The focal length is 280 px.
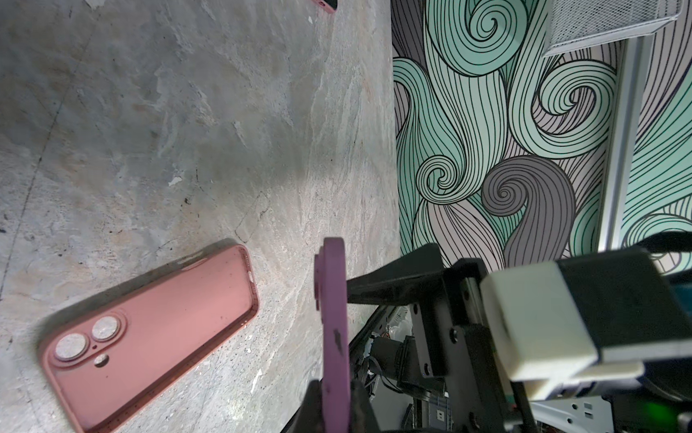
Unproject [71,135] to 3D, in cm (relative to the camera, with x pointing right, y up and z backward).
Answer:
(-16.3, 4.5, -16.0)

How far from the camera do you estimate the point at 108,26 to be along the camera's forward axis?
17.8cm

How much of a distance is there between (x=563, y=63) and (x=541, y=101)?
0.066 metres

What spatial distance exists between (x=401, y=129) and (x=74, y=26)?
0.646 metres

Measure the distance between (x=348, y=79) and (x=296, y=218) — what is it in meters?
0.244

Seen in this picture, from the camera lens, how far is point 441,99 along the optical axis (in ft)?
2.219

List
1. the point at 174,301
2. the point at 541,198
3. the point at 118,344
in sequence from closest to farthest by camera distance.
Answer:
1. the point at 118,344
2. the point at 174,301
3. the point at 541,198

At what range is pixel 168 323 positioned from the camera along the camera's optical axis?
0.664 ft

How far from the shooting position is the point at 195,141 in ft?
0.750

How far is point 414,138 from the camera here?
0.718 metres

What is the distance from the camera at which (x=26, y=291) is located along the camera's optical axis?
140mm

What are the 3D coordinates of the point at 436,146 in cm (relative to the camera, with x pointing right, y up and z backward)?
(21.9, 15.6, -70.0)

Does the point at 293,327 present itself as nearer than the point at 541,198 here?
Yes

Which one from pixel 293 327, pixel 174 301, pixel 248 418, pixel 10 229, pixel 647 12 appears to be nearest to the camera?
pixel 10 229

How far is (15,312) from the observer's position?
136 millimetres

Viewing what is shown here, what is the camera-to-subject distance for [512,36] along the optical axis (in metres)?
0.597

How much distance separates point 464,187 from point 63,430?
2.391 ft

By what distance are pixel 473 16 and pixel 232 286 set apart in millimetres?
691

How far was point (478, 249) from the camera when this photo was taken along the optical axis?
2.304 ft

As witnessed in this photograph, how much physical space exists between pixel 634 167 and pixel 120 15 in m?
0.776

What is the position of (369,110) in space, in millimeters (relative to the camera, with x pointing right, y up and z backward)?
(41, 182, -529)

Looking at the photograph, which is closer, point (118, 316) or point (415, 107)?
point (118, 316)

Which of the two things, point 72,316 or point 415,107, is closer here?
point 72,316
